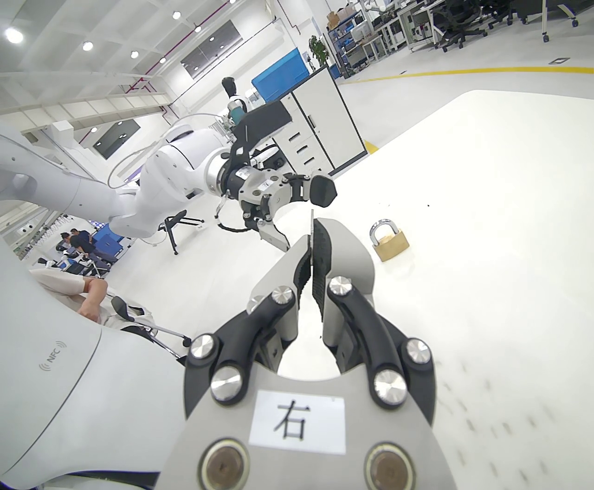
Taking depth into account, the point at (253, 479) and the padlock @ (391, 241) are 11 inches apart.
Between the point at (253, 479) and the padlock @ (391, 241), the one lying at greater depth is the padlock @ (391, 241).
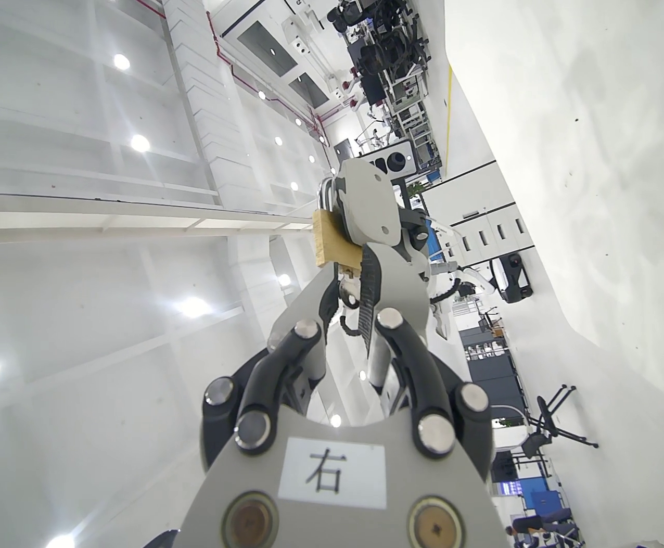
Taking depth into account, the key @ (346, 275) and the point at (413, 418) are 4 inches apart.
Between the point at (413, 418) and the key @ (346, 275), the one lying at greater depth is the key @ (346, 275).
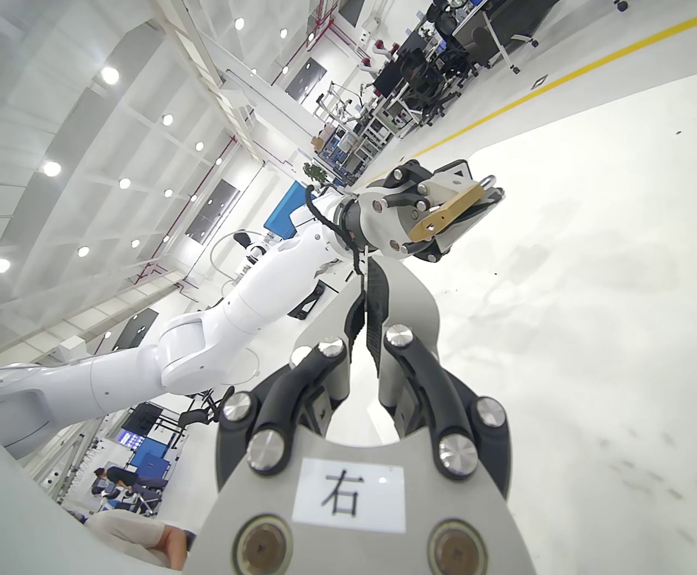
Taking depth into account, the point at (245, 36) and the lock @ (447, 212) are 222 inches apart.
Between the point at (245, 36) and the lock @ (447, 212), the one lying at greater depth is the point at (245, 36).
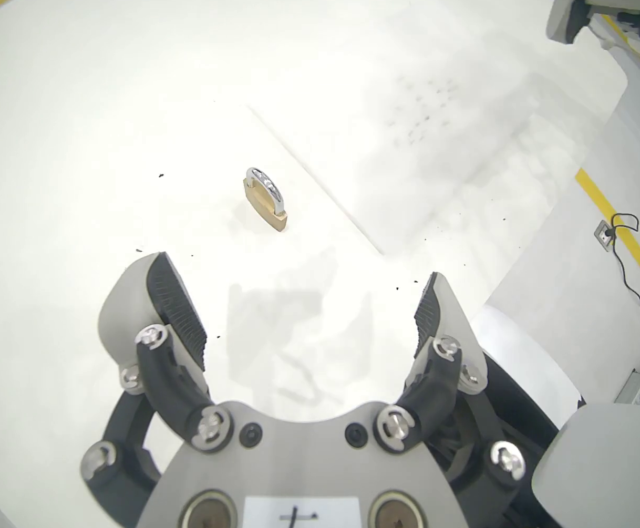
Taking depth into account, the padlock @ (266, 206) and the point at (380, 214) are 4 inches apart.
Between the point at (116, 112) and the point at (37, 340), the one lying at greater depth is the point at (116, 112).
